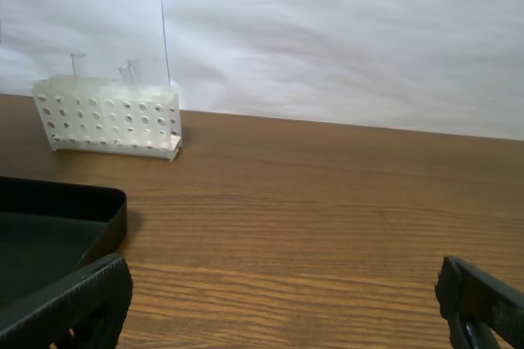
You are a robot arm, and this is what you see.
What does the white perforated rack at pixel (104, 115) measure across? Tell me briefly.
Answer: Edge to edge, the white perforated rack at pixel (104, 115) spans 0.103 m.
Can u tell how long the white perforated rack at pixel (104, 115) is
Tell me briefly.
Answer: The longest side of the white perforated rack at pixel (104, 115) is approximately 0.185 m.
Estimate the camera's range to the white perforated rack at pixel (104, 115). Tell me briefly.
Answer: Looking through the camera, the white perforated rack at pixel (104, 115) is about 0.432 m away.
